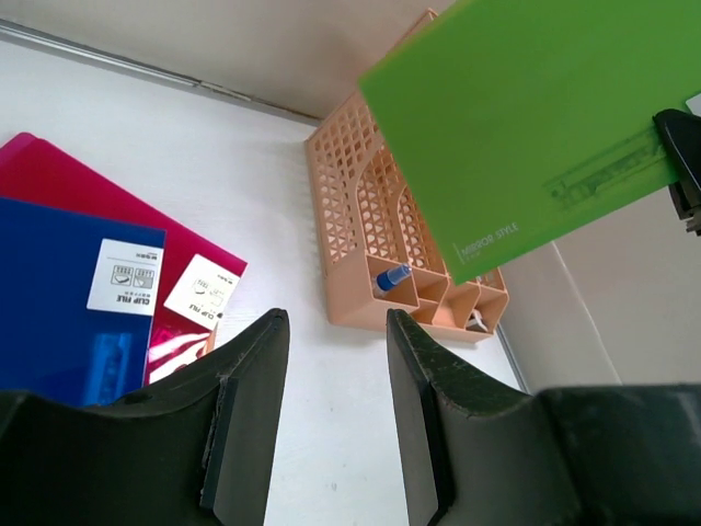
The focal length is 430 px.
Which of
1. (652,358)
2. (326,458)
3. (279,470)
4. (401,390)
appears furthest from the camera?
(652,358)

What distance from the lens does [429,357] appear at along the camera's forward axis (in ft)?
0.32

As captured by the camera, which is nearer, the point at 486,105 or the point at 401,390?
the point at 401,390

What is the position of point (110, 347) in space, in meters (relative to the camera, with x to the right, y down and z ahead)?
(-0.205, 0.066, 0.357)

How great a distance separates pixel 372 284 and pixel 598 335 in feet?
1.63

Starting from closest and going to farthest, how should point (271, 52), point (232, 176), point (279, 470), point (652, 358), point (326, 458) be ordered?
point (279, 470)
point (326, 458)
point (232, 176)
point (271, 52)
point (652, 358)

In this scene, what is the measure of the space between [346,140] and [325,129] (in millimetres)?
61

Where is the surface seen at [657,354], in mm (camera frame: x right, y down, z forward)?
(507, 142, 706)

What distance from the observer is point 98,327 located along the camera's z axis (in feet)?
1.18

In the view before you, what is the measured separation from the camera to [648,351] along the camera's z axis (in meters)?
0.71

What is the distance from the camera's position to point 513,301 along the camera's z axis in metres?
0.89

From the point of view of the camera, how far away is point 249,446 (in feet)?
0.30

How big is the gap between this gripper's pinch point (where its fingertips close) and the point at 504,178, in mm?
286

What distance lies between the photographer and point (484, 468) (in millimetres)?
51

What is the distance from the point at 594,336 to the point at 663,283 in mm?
145

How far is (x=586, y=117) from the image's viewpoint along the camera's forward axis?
1.152 feet

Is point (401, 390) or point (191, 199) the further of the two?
point (191, 199)

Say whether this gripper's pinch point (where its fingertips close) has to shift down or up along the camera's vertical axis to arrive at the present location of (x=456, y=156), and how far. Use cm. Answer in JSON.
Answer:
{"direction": "up", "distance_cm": 12.1}

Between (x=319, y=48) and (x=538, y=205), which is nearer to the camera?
(x=538, y=205)

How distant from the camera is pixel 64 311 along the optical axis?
0.35m

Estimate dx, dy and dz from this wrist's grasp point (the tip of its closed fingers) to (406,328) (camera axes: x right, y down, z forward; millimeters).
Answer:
(21, 0, -31)

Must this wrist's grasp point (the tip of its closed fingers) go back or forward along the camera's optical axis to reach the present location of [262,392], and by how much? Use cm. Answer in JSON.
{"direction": "back", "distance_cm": 4.5}

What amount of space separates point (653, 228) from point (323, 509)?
2.206 feet

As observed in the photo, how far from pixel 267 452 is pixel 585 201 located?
339 mm

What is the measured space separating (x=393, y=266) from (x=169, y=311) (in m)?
0.28

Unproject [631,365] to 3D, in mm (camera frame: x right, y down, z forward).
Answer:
(481, 166, 734)

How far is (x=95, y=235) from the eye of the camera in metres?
0.39
